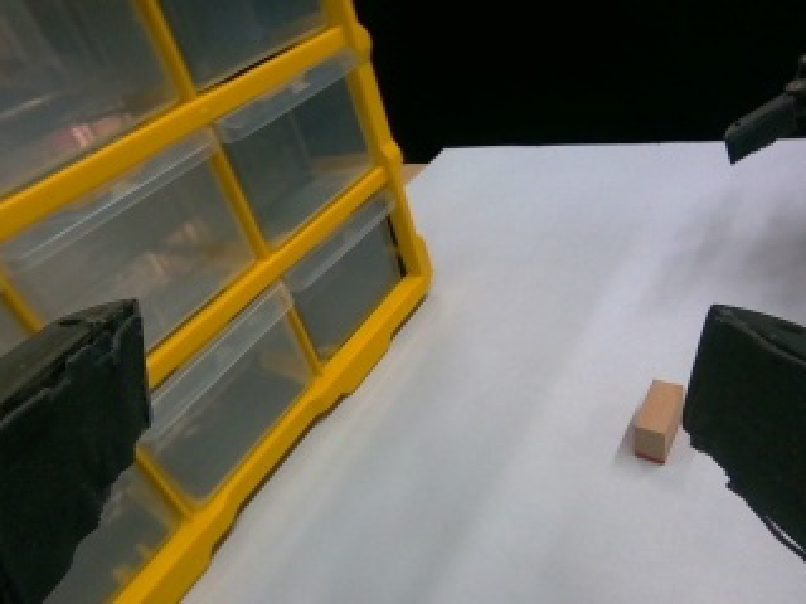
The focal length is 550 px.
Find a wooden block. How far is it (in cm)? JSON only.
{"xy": [656, 421], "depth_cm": 27.2}
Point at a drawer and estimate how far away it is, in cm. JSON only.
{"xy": [147, 245], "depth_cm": 26.9}
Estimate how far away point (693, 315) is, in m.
0.353
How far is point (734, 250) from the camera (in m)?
0.389
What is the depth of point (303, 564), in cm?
29.3
